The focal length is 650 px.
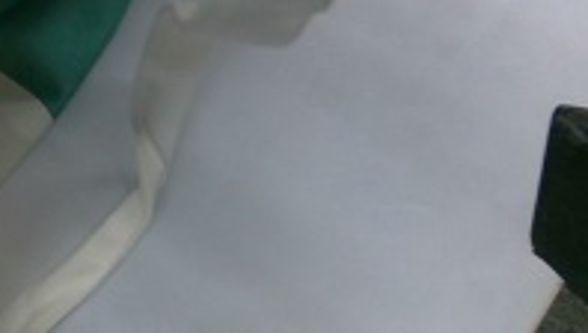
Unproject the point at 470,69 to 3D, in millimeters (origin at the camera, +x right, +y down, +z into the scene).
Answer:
(78, -44, 304)

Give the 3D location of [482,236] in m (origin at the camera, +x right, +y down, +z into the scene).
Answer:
(0.075, 0.027, 0.285)

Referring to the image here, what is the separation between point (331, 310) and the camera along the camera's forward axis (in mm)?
271

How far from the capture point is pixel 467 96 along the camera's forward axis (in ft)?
0.986

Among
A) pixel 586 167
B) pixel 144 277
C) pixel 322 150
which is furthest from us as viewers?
pixel 322 150

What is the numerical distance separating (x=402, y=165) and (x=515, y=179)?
4.6 centimetres

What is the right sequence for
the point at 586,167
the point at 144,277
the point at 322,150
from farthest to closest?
1. the point at 322,150
2. the point at 144,277
3. the point at 586,167

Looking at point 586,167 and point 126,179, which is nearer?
point 586,167

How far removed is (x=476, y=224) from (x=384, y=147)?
4.8 cm

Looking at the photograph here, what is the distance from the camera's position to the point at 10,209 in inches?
10.42

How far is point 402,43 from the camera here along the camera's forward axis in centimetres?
30.5

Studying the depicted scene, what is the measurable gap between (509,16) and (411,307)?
0.141m

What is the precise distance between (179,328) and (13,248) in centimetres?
7.7

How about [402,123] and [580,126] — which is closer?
[580,126]

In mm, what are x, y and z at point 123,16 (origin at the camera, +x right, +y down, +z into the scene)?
(-79, -69, 287)

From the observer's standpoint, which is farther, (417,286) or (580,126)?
(417,286)

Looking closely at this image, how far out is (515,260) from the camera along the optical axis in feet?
0.931

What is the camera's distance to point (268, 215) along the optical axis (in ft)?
0.911

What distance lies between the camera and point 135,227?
0.267 metres

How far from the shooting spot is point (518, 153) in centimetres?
29.6

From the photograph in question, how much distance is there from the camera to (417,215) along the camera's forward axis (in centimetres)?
28.4

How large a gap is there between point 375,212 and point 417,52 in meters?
0.077

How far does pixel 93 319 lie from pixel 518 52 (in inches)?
8.64
